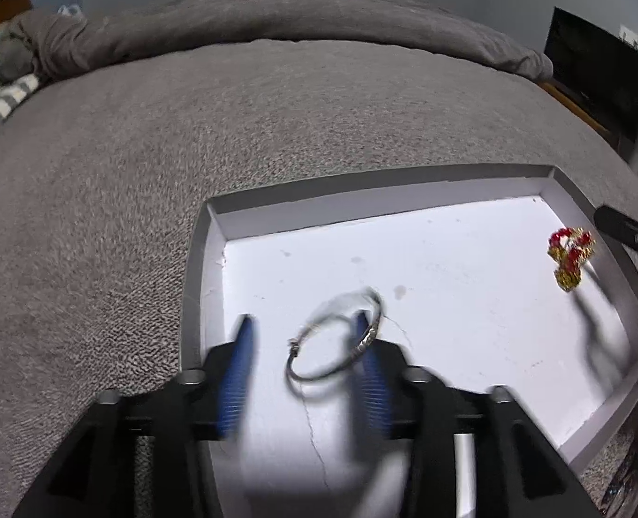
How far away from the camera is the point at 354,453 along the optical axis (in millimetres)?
101

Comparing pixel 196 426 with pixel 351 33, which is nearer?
pixel 196 426

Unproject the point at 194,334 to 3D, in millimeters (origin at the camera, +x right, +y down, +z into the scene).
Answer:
(-50, 31, 106)

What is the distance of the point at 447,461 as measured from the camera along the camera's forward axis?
0.160 ft

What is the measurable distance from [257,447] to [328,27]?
2.364 ft

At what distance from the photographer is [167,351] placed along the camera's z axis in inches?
4.85

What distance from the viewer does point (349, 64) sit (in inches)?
15.97

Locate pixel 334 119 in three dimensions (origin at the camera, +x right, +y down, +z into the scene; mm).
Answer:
(17, -142, 271)

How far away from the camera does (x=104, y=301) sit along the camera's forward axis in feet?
0.44

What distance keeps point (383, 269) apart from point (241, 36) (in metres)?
0.62

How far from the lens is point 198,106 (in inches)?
11.14

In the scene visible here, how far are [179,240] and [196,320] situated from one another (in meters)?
0.07

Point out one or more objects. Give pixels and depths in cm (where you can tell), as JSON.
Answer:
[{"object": "thin silver bangle", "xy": [335, 334]}, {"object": "white tray", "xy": [441, 184], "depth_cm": 18.0}, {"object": "grey blanket", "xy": [258, 127], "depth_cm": 25.3}]

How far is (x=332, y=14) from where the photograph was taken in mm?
483

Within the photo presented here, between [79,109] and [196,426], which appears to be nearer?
[196,426]

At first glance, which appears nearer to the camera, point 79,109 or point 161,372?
point 161,372

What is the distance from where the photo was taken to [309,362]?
0.13 meters

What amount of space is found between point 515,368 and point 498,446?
9.7cm
